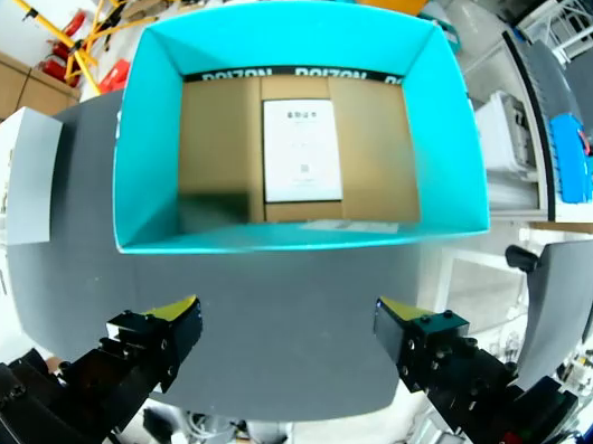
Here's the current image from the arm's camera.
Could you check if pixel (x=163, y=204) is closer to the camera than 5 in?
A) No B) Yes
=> A
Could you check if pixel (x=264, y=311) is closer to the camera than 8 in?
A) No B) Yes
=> A
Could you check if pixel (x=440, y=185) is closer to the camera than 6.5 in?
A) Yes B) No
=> B
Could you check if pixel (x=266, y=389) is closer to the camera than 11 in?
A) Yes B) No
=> B
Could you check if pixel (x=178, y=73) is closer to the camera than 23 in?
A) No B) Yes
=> B
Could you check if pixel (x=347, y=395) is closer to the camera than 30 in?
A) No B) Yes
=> B
